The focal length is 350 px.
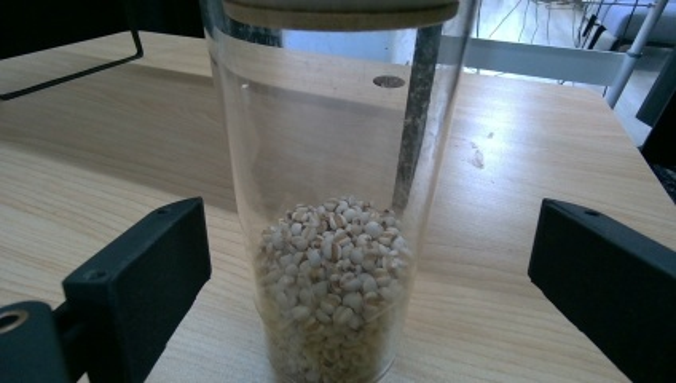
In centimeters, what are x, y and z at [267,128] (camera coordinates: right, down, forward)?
(-1.6, -1.5, 7.9)

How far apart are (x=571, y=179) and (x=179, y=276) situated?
0.299 m

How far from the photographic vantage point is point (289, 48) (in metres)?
0.067

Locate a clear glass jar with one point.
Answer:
[335, 208]

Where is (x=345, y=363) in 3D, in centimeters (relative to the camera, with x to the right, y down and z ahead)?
(0.3, 6.3, 12.7)

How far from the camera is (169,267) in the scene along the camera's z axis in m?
0.074

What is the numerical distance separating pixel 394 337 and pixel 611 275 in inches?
3.31

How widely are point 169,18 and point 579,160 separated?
161.8 centimetres

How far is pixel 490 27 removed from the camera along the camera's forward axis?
1.928m

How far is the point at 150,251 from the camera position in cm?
6.8

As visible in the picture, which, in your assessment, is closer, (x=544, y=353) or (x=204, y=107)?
(x=544, y=353)

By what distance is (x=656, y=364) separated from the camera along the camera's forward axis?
0.063 m

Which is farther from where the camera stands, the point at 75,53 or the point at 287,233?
the point at 75,53

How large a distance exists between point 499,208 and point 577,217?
174 mm

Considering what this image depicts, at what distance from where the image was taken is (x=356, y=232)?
94 mm

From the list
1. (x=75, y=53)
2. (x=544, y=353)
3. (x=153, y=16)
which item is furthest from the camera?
(x=153, y=16)

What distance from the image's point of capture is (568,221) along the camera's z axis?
81 mm

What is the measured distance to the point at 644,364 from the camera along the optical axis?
0.213 feet
